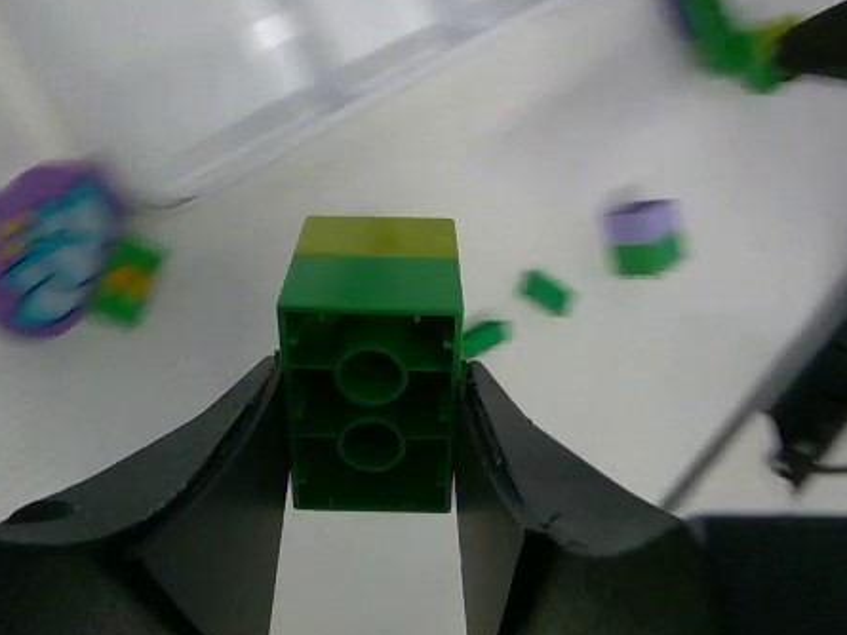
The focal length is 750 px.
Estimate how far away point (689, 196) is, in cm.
54.4
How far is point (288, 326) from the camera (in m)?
0.129
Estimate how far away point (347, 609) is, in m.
0.364
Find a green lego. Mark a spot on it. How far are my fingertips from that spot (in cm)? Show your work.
Where the fingertips would meet: pixel (373, 372), depth ≈ 14.9 cm
Green lego: pixel (370, 303), depth ≈ 12.6 cm
Forward = object depth - fingertip depth = 12.6 - 14.9 = -2.3 cm
Right of the fingertips ≈ 0.0 cm
Down from the fingertips ≈ -1.4 cm
Total distance = sqrt(forward^2 + right^2 + down^2) = sqrt((-2.3)^2 + 0.0^2 + (-1.4)^2) = 2.7 cm
